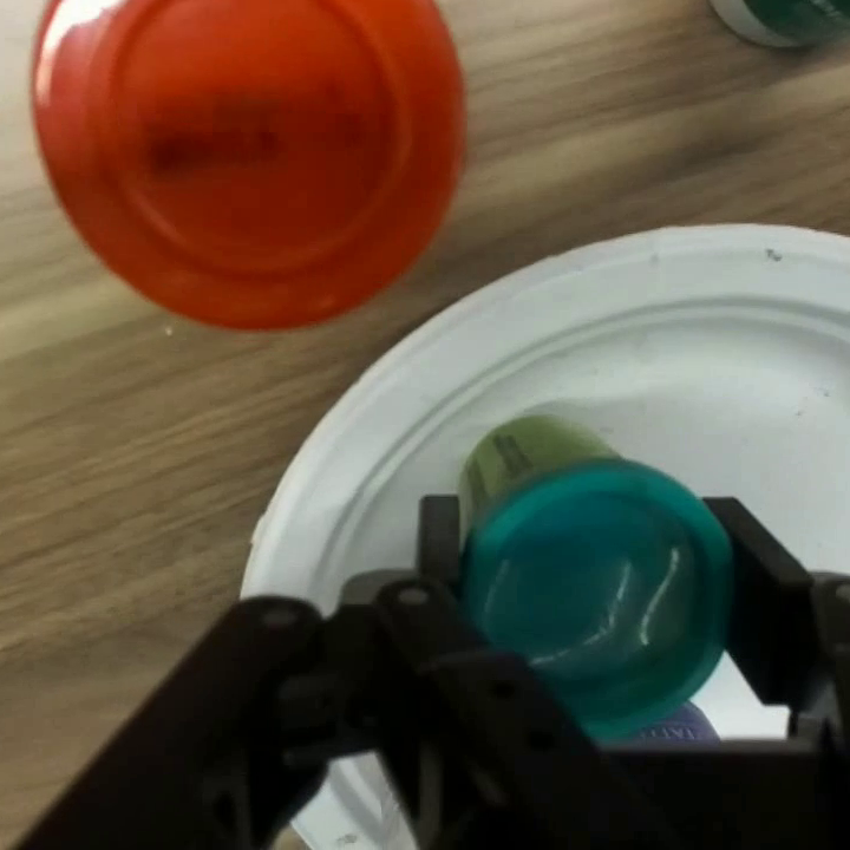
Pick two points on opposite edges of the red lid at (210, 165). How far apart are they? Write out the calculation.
Physical size ≈ 4.3 cm
Edges: (44, 165), (461, 165)
Size in pixels = 461 - 44 = 417 px
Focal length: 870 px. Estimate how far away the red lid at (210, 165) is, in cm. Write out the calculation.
Distance from the camera = focal length × physical size / size in pixels = 870 × 4.3 / 417 = 9.0 cm
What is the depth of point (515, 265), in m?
0.204
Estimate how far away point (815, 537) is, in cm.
23.5
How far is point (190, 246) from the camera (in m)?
0.091
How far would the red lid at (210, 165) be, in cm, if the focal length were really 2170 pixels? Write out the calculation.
Distance from the camera = focal length × physical size / size in pixels = 2170 × 4.3 / 417 = 22.4 cm
